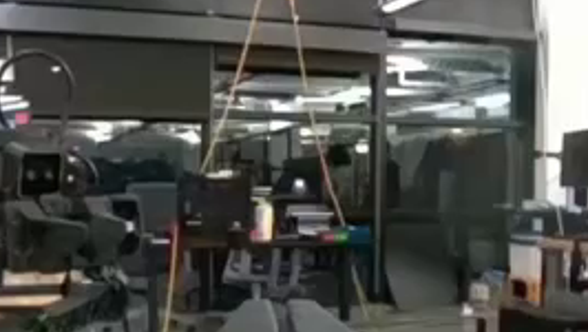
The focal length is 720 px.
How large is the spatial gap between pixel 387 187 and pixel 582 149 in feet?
5.076

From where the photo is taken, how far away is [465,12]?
18.337 feet

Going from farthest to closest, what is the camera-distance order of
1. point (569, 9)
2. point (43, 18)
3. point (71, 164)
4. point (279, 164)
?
point (569, 9)
point (279, 164)
point (43, 18)
point (71, 164)

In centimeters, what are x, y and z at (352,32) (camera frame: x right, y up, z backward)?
(40.0, 94.6, -528.7)

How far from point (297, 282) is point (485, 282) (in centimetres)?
152.2

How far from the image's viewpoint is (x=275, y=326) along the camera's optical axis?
9.5 cm

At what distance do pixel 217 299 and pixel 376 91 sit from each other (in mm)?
1896

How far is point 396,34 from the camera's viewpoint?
213.90 inches

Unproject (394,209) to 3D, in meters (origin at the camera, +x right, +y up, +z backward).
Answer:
(0.733, -0.330, -5.466)

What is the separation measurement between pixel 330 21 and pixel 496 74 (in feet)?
4.623

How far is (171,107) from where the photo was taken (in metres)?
4.808

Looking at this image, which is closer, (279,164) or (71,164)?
(71,164)

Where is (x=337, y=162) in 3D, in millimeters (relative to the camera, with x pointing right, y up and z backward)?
(295, 16, -5287)

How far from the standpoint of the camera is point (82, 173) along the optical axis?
0.649 m

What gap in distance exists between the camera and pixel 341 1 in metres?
5.274

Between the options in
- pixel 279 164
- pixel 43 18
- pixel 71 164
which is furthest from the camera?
pixel 279 164

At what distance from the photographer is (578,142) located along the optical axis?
4.274m

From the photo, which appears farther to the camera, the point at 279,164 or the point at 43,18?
the point at 279,164

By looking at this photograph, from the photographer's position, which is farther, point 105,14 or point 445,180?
point 445,180

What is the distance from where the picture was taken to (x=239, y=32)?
4.989 meters

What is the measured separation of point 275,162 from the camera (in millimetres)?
5129

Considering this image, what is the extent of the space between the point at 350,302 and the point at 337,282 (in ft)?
0.577

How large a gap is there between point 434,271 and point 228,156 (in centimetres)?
184.9
